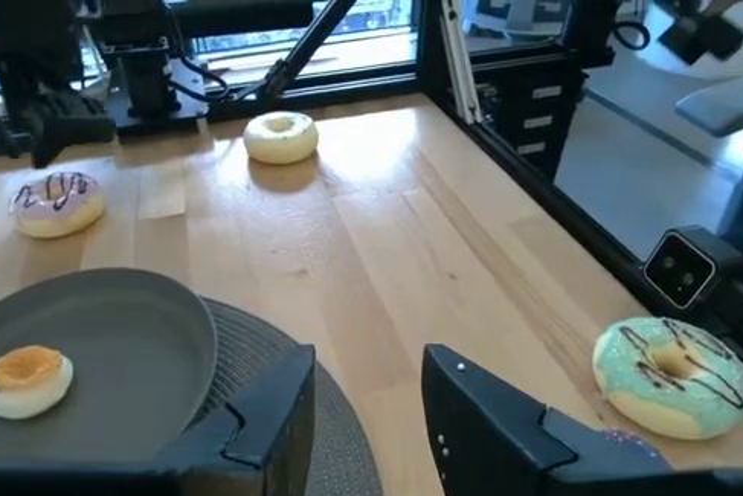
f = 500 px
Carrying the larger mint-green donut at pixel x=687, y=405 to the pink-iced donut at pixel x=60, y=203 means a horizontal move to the left in the frame.
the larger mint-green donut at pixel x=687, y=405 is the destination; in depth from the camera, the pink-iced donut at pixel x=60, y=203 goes closer
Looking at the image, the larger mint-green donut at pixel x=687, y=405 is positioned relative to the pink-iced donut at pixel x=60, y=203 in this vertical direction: down.
